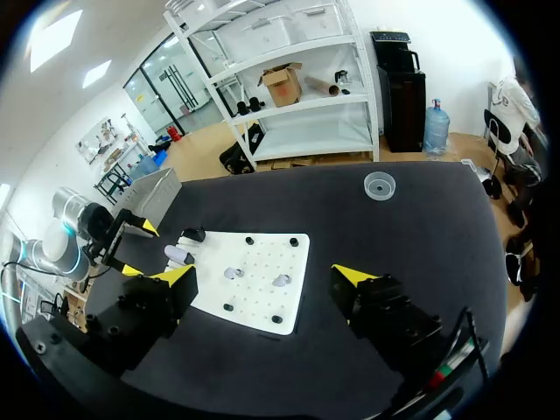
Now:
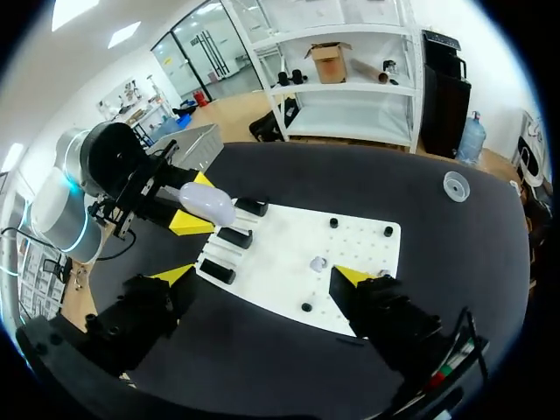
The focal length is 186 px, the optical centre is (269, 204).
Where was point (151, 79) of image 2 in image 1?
[125, 117]
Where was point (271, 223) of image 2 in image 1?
[208, 247]
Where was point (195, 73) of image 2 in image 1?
[166, 108]
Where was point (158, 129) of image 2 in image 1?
[136, 167]
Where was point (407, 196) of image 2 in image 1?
[321, 207]
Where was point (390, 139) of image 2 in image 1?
[352, 148]
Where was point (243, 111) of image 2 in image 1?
[214, 142]
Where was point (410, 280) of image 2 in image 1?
[320, 282]
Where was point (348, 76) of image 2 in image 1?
[302, 95]
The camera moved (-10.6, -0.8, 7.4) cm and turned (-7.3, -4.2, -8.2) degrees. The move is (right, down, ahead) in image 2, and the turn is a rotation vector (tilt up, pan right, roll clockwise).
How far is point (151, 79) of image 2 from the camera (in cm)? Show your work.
Match in image 1: (125, 117)
Lens distortion: too large to triangulate
Depth by eye ≈ 289.5 cm
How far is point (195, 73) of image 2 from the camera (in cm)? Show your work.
Match in image 1: (166, 108)
Lens distortion: too large to triangulate
Depth by eye ≈ 313.9 cm
